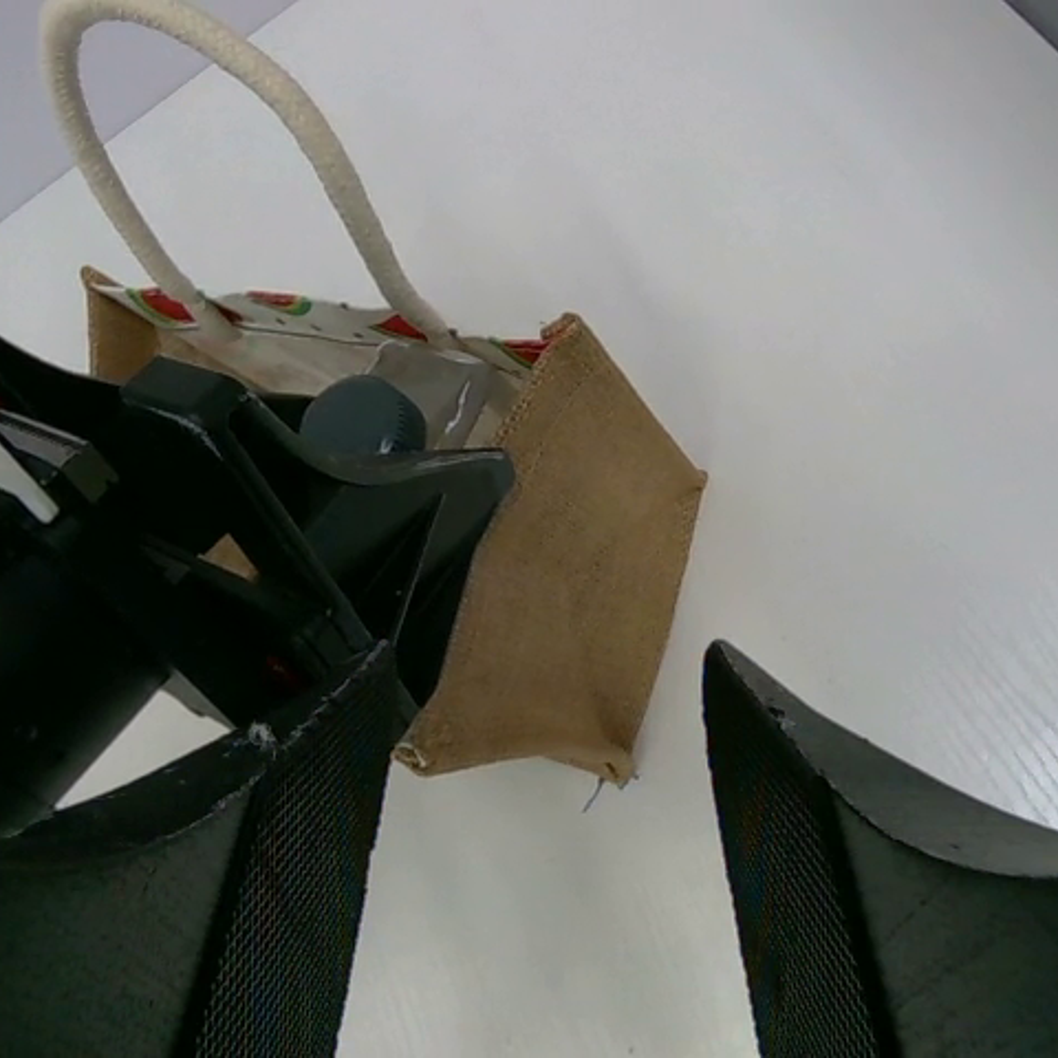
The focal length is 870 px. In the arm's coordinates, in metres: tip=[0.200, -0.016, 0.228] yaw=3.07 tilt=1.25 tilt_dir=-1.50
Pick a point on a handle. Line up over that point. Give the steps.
Handle: pixel (60, 71)
Where the gripper would land: (753, 764)
Error right in the picture ≈ -0.140 m
Error up in the picture ≈ 0.169 m
Picture right, in the arm's axes = (cos(yaw), sin(yaw)) = (cos(3.07), sin(3.07)) = (-0.997, 0.072)
Picture up, in the arm's axes = (-sin(yaw), cos(yaw)) = (-0.072, -0.997)
Move = error right × picture right + error up × picture up = -0.140 × (-0.997, 0.072) + 0.169 × (-0.072, -0.997) = (0.127, -0.179) m
Goal = tip + move = (0.200, -0.016) + (0.127, -0.179) = (0.327, -0.195) m
Distance to move = √(0.127² + (-0.179)²) = 0.219 m
Already lined up (within 0.02 m)? 0.219 ≥ 0.02, so no
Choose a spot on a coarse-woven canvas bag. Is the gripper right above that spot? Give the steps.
Coarse-woven canvas bag: pixel (578, 567)
Where the gripper would land: (753, 764)
Error right in the picture ≈ -0.044 m
Error up in the picture ≈ 0.061 m
Picture right, in the arm's axes = (cos(yaw), sin(yaw)) = (cos(3.07), sin(3.07)) = (-0.997, 0.072)
Picture up, in the arm's axes = (-sin(yaw), cos(yaw)) = (-0.072, -0.997)
Move = error right × picture right + error up × picture up = -0.044 × (-0.997, 0.072) + 0.061 × (-0.072, -0.997) = (0.039, -0.064) m
Goal = tip + move = (0.200, -0.016) + (0.039, -0.064) = (0.239, -0.080) m
Distance to move = √(0.039² + (-0.064)²) = 0.075 m
Lined up (within 0.02 m)? 0.075 ≥ 0.02, so no
